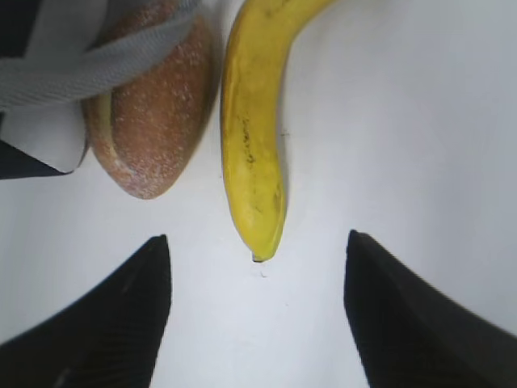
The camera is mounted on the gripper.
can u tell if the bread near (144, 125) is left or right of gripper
I'd say left.
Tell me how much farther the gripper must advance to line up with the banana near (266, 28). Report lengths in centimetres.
12.9 centimetres forward.
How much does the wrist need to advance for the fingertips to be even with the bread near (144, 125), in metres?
Something like 0.102 metres.
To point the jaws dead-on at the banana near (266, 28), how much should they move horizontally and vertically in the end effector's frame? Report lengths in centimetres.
It's 0.8 centimetres right and 5.8 centimetres up in the gripper's frame.
